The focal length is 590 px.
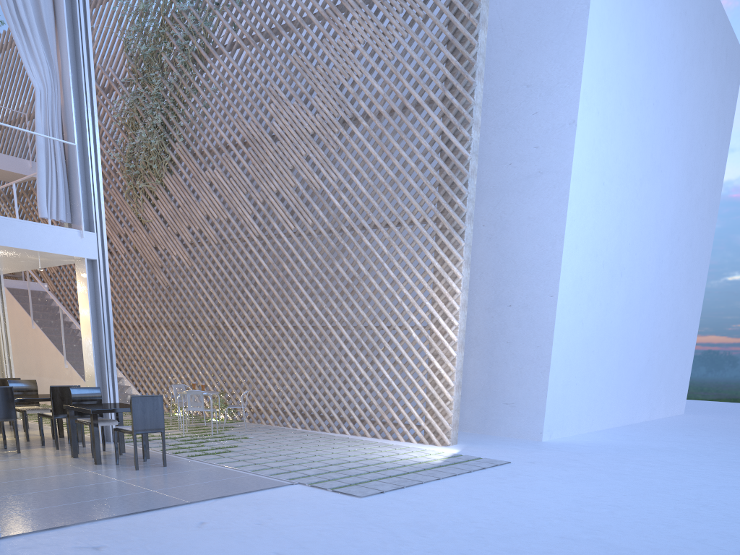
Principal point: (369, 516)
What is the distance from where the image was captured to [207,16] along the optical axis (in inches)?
207

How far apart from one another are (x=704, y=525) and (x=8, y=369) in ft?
18.4

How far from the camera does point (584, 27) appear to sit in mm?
4456

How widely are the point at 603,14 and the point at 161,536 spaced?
5290mm

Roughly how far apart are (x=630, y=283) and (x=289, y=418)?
3821 mm

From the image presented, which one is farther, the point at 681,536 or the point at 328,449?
the point at 328,449

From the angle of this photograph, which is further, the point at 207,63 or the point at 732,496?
the point at 207,63

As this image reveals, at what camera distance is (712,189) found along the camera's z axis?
25.5 feet

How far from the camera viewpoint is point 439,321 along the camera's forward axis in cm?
453

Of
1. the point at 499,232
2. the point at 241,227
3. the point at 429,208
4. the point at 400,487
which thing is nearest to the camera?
the point at 400,487

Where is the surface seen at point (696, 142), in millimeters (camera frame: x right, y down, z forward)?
(3795, -4349, 6916)

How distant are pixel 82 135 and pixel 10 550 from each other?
10.5ft

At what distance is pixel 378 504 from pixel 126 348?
16.8 ft

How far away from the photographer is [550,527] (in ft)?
8.25

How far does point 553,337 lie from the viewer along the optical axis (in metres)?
5.02

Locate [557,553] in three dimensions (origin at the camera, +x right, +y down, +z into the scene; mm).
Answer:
(689, 135, 2185)

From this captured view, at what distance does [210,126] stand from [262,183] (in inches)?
35.1

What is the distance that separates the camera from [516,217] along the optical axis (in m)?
5.04

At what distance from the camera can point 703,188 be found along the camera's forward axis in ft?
24.6

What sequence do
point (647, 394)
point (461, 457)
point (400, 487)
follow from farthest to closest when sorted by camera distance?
point (647, 394) > point (461, 457) > point (400, 487)

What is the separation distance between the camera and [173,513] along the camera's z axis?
2.53m

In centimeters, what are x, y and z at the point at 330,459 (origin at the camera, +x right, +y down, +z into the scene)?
(-26, -38, 396)

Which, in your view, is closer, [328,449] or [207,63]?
[328,449]
